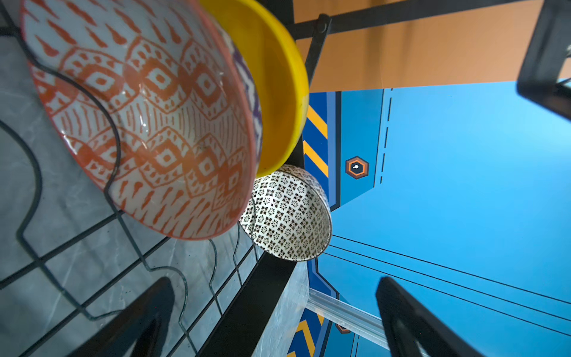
1. Horizontally, relative to the orange-white bowl @ (x=148, y=117), is the dark-white patterned bowl @ (x=287, y=216) left or right in the picture? Answer in JSON.
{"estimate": "right"}
2. Measured from the camera, is the dark-white patterned bowl @ (x=287, y=216) farther or closer than the yellow bowl @ (x=278, y=77)? Answer in JSON.
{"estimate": "farther"}
3. left or right: which way does the yellow bowl @ (x=278, y=77) go to reach the orange-white bowl @ (x=148, y=117)? Answer in JSON.
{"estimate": "left"}
4. Determine whether the dark-white patterned bowl @ (x=287, y=216) is down or up from the orange-white bowl @ (x=148, y=117) in the image. Answer in JSON.
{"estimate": "down"}
5. Based on this camera view, which vertical direction (up or down) moves the gripper away from the yellow bowl @ (x=278, y=77)? Answer in JSON.
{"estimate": "down"}
6. In camera depth, does carrying the orange-white bowl @ (x=148, y=117) to the dark-white patterned bowl @ (x=287, y=216) take it farther from the lens or closer to the lens? Answer in JSON.
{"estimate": "farther"}
